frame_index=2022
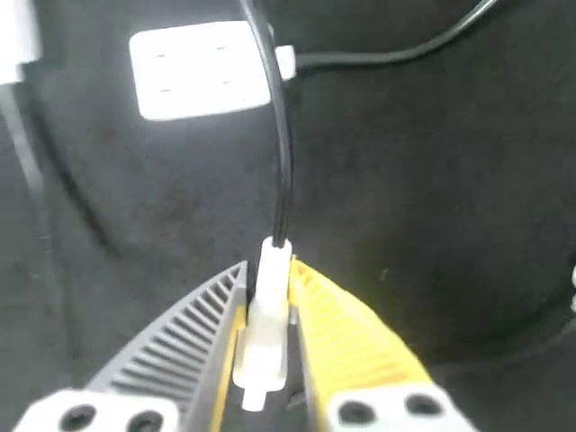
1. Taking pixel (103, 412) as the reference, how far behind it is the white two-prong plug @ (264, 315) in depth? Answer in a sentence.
The range offset of the white two-prong plug @ (264, 315) beyond pixel (103, 412) is 5.6 cm.
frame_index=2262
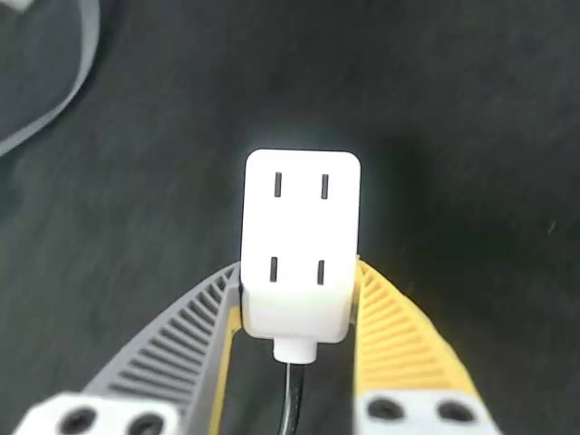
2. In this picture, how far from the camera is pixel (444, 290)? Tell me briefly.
Pixel (444, 290) appears at a camera distance of 14.1 cm.
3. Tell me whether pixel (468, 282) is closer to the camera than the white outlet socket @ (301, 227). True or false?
false
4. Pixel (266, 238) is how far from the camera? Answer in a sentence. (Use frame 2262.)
Seen from the camera, pixel (266, 238) lies at a depth of 11.2 cm.
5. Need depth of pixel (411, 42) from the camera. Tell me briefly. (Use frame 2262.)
The distance from the camera to pixel (411, 42) is 13.2 cm.
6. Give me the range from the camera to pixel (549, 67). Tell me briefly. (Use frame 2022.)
Pixel (549, 67) sits 16.1 cm from the camera.
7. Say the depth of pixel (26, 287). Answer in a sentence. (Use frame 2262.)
As far as I can tell, pixel (26, 287) is 15.5 cm from the camera.
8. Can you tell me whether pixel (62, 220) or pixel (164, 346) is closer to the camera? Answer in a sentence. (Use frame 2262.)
Of pixel (164, 346) and pixel (62, 220), the one nearer the lens is pixel (164, 346).
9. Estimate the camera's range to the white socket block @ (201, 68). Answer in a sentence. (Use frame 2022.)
The white socket block @ (201, 68) appears at a camera distance of 14.9 cm.
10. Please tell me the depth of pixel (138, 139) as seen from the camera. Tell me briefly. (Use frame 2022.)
The distance between the lens and pixel (138, 139) is 17.0 cm.
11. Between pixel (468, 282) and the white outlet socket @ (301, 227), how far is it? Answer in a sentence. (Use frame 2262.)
The actual distance between the white outlet socket @ (301, 227) and pixel (468, 282) is close to 6.8 cm.
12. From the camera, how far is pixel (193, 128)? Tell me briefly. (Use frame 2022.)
Pixel (193, 128) lies at roughly 16.9 cm from the camera.
